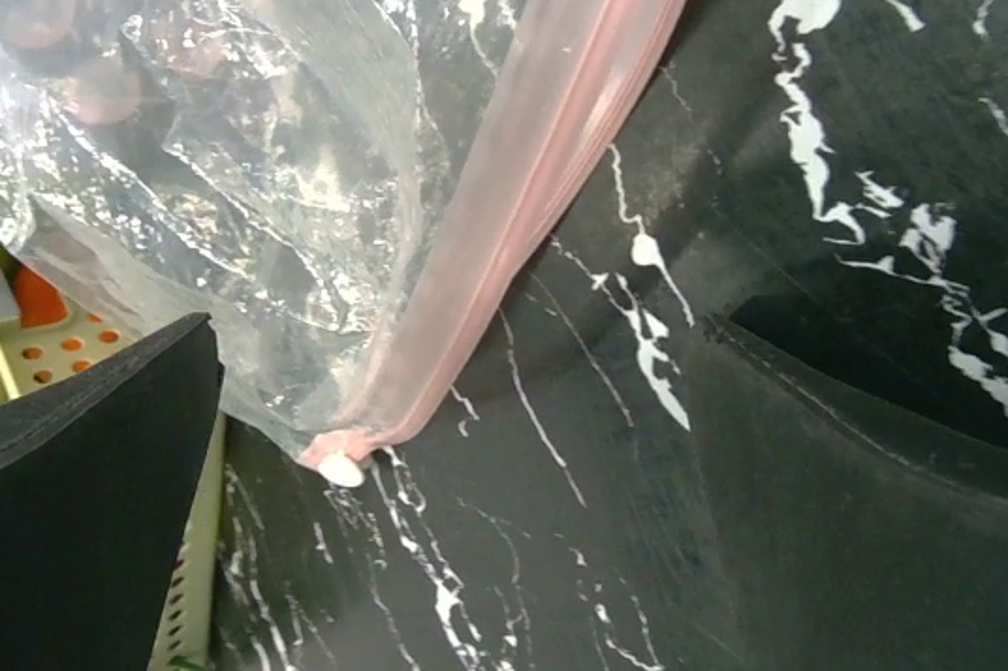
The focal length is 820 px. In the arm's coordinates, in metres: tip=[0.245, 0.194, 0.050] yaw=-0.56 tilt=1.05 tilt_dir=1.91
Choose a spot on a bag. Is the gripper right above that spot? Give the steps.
Bag: at (296, 17)
Where the gripper would land: (602, 284)
Offset right in the image ≈ -0.121 m
Offset up in the image ≈ 0.049 m
Image right, in the arm's axes = (cos(yaw), sin(yaw)) = (cos(-0.56), sin(-0.56)) = (0.847, -0.531)
Image up, in the arm's axes = (-sin(yaw), cos(yaw)) = (0.531, 0.847)
Move = offset right × image right + offset up × image up = -0.121 × (0.847, -0.531) + 0.049 × (0.531, 0.847) = (-0.076, 0.106) m
Target = tip + move = (0.245, 0.194) + (-0.076, 0.106) = (0.169, 0.300) m
Length of the move = √((-0.076)² + 0.106²) = 0.130 m
Lined up (within 0.02 m)? 0.130 ≥ 0.02, so no
